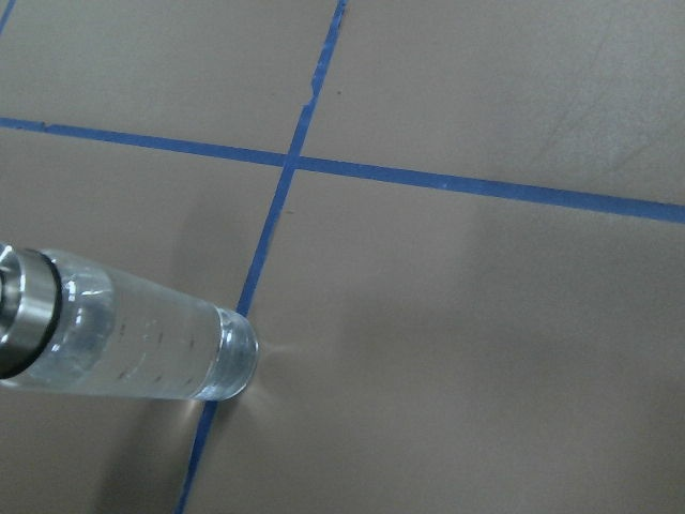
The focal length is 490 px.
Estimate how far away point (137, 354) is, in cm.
22.8
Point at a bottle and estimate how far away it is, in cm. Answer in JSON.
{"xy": [89, 327], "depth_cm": 20.5}
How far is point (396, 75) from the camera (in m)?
0.348
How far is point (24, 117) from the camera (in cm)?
47.1
